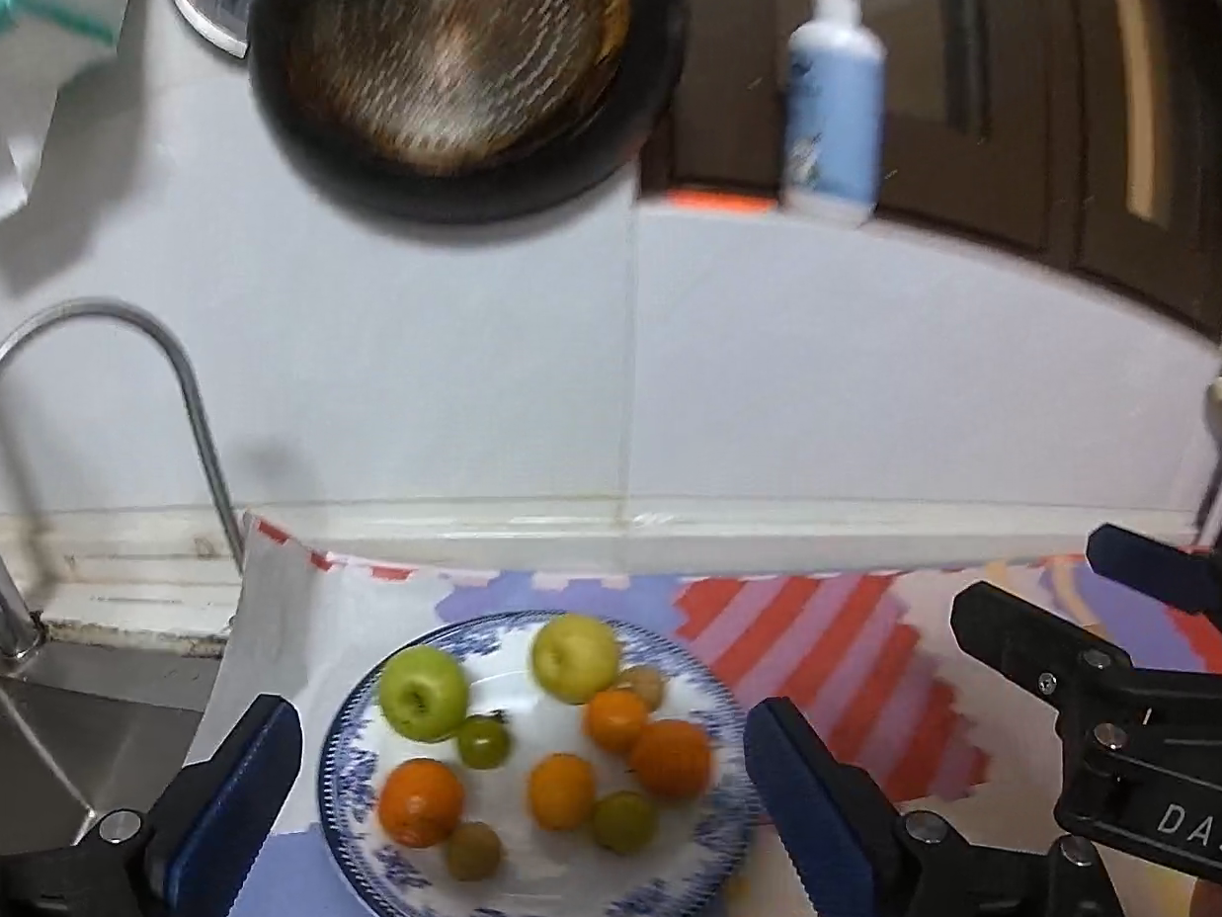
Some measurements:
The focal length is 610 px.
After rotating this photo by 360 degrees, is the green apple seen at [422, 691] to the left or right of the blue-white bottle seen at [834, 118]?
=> left
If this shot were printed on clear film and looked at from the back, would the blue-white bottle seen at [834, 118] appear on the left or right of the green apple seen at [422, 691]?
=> left
